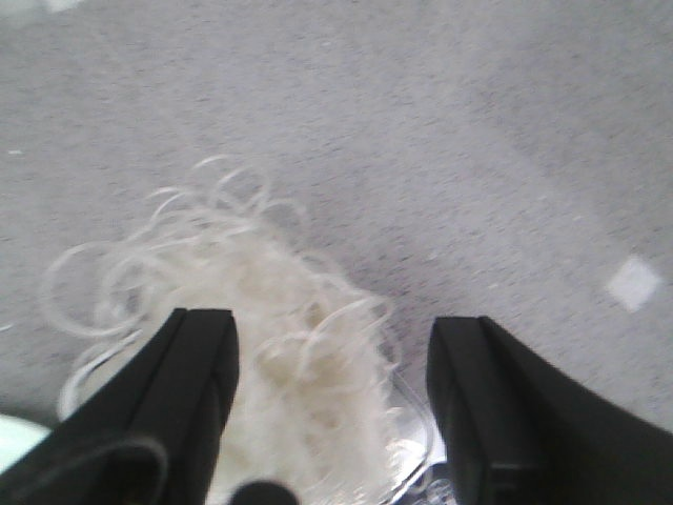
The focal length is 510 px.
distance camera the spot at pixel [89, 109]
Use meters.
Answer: ~0.373m
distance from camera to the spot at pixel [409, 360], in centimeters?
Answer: ~32.2cm
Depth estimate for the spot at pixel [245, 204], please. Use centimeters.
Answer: ~35.6cm
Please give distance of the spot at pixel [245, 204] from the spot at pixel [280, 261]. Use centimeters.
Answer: ~7.3cm
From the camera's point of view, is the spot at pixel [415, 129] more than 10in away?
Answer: yes
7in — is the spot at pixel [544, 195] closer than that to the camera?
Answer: no
